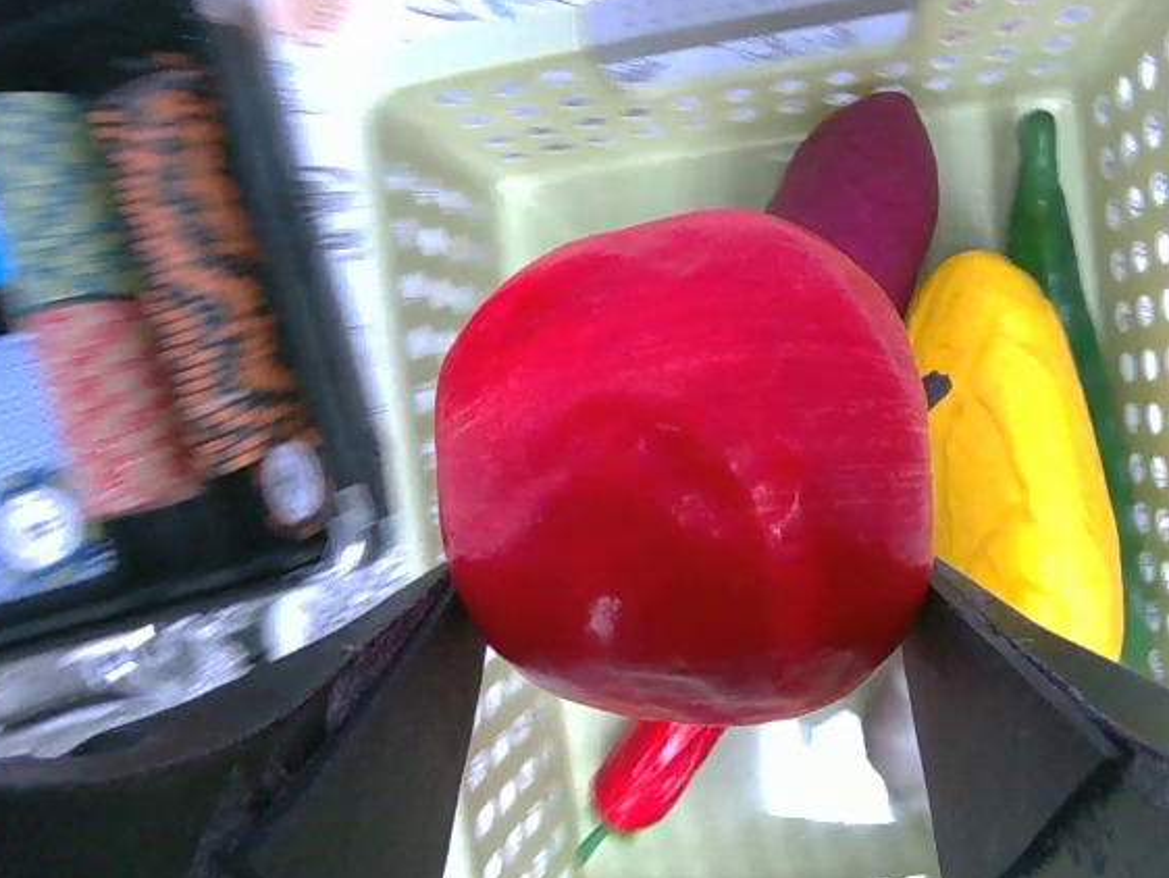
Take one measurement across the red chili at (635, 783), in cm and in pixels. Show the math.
True span ~ 2.6 cm
Opposite edges: (603, 761), (670, 807)
Apparent span = sqrt((670 - 603)**2 + (807 - 761)**2) = 81 px
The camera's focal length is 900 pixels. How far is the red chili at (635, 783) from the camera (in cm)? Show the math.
Depth = focal length * true span / apparent span = 900 * 2.6 / 81 = 28.9 cm
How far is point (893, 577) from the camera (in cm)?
11.2
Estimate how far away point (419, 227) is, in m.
0.246
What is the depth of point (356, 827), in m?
0.092
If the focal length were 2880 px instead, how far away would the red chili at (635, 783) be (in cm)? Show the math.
Depth = focal length * true span / apparent span = 2880 * 2.6 / 81 = 92.4 cm
